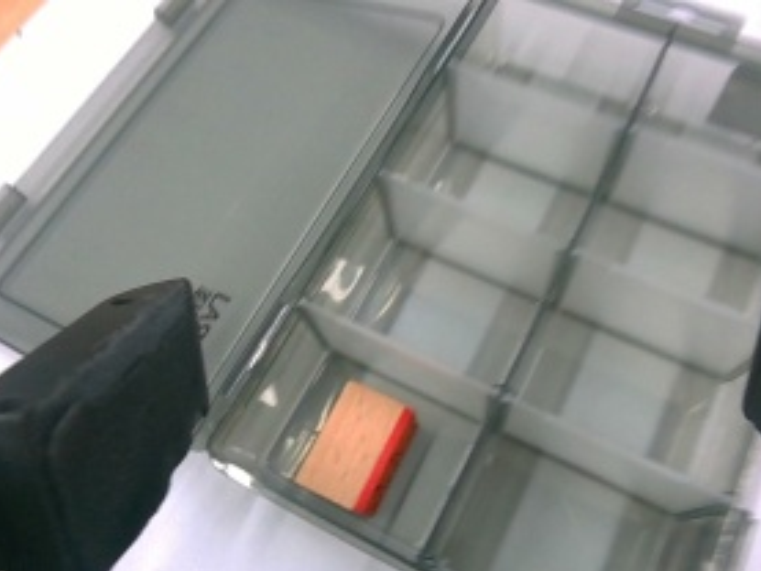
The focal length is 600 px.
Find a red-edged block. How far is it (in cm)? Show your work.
Position in the image: (372, 424)
Endpoints: (322, 430), (394, 465)
Size in the image = √((394 − 322)² + (465 − 430)²) = 80 px
True size ≈ 2.5 cm
Distance = focal length × true size / size in the image = 600 × 2.5 / 80 = 18.8 cm
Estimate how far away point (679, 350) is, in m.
0.193
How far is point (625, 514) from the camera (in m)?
0.183
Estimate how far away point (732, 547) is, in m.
0.145
